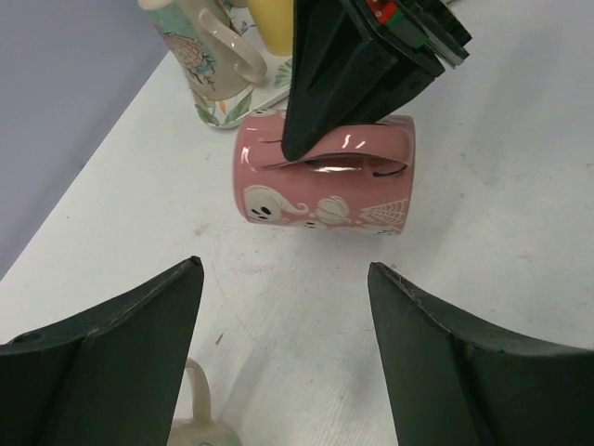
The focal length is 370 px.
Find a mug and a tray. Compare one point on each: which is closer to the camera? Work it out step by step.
Mug: at (351, 183), depth ≈ 22.2 cm
Tray: at (225, 113), depth ≈ 48.4 cm
Compare the depths: 22.2 < 48.4
Closer: mug
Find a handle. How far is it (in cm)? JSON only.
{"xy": [199, 383], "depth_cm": 27.4}
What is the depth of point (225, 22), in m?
0.431
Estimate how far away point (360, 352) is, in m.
0.315
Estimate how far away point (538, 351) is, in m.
0.061
